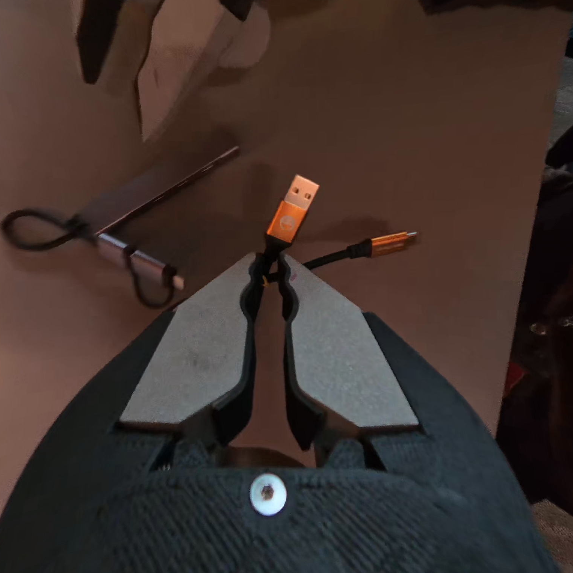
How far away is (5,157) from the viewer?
19.1 centimetres

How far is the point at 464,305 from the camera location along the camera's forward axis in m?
0.191

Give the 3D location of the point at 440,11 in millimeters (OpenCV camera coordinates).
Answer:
(103, -186, 209)

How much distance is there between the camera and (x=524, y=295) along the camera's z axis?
0.936 ft

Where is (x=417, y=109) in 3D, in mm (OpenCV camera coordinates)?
(84, -115, 201)

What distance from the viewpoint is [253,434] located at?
0.594ft

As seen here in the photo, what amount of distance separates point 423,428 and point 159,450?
5.6 centimetres

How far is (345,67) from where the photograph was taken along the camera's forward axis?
0.664 ft

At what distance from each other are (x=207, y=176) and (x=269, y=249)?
0.275 feet

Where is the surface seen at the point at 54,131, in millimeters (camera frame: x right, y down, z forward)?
(-156, -103, 193)

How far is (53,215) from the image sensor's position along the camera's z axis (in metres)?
0.189

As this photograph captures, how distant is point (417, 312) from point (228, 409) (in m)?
0.150

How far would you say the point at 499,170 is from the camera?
199 millimetres

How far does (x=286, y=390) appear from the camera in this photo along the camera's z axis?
0.283 ft

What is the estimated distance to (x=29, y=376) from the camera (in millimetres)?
179

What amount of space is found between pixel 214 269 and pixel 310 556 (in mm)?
91

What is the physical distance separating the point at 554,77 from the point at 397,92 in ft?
0.334

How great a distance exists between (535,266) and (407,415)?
0.984 ft
